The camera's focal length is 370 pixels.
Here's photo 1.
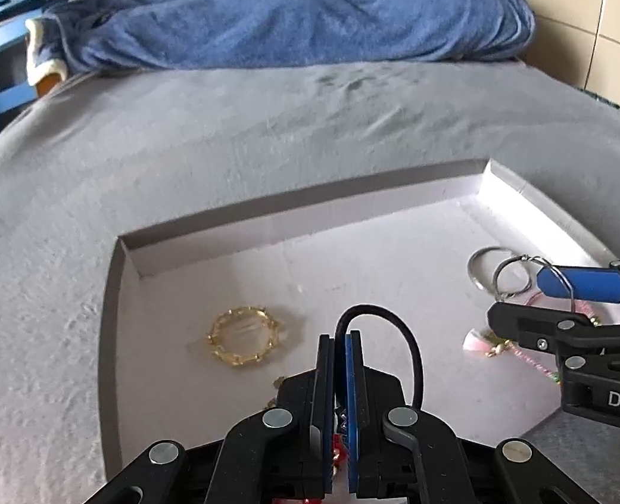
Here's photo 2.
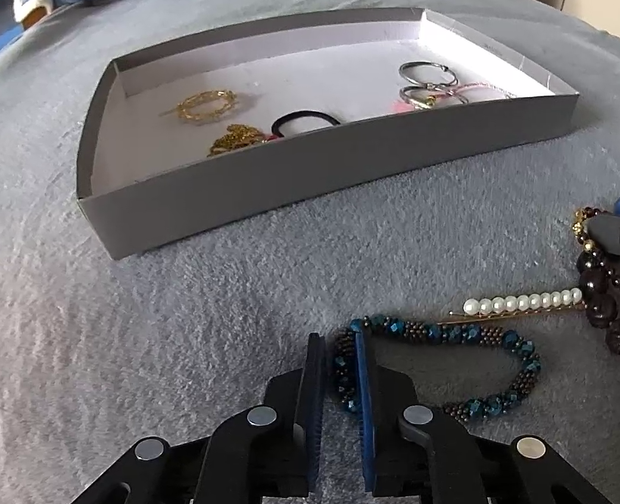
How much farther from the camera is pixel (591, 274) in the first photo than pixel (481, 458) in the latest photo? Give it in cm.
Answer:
8.6
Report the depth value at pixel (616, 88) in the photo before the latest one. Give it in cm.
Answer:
93.4
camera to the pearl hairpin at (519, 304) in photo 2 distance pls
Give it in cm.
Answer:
12.0
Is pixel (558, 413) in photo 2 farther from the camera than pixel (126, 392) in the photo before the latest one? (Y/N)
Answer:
N.
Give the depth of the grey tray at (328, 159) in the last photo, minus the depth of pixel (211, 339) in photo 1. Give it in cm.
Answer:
-3.9
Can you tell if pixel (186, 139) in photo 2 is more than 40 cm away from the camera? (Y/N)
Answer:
N.
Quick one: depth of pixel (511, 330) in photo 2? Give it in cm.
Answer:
11.4
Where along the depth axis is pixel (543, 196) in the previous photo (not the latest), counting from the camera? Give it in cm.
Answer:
23.2
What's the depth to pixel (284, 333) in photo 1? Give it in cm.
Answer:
19.5
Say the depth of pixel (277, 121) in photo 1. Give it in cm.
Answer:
43.8
